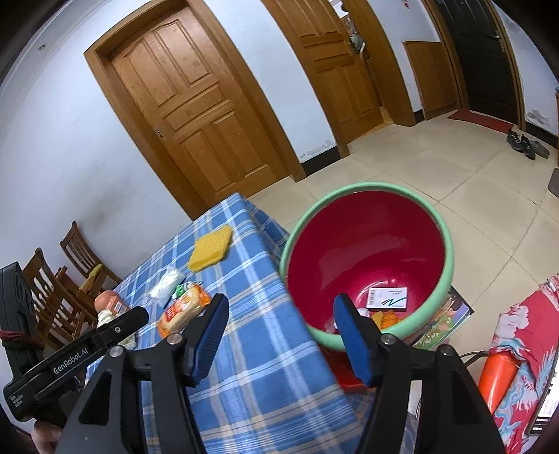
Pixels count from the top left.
What depth would a depth sensor at the camera report for point (300, 178)?
The image puts point (300, 178) at a depth of 167.8 centimetres.
How far is the orange scrap at (383, 319) from where the picture was taken?
The camera sees the orange scrap at (383, 319) at a depth of 37.5 centimetres.
Which would the camera see as farther away: the white card at (388, 299) or point (244, 249)?
Seen from the camera, of the white card at (388, 299) and point (244, 249) the further one is the white card at (388, 299).
So which is further, point (203, 206) or point (369, 173)?
Of point (203, 206) and point (369, 173), the one sitting further away is point (203, 206).
distance from camera to point (248, 392)?
From the lens, point (248, 392) is about 16.1 centimetres away.
